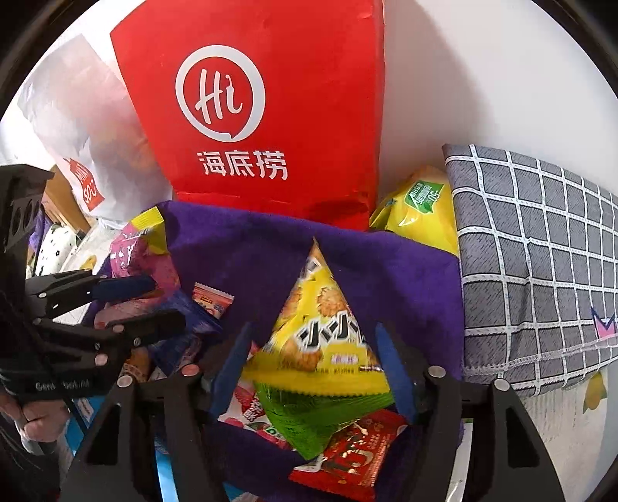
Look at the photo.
the depth at point x=284, y=175? Report lengths in centimeters. Tell me briefly. From the viewpoint of this photo, point x=284, y=175 is 18.0cm away.
Along the optical axis, what's the offset from point x=367, y=71 to point x=405, y=262? Report lengths in centimeters. Tell me briefly. The extra depth of point x=405, y=262 over point x=367, y=71 is 8.2cm.
Please tell me the depth of point x=431, y=147 as seen from the camera. Report lengths in centimeters. Tell me briefly. From the viewpoint of this photo, point x=431, y=147 is 21.5cm away.
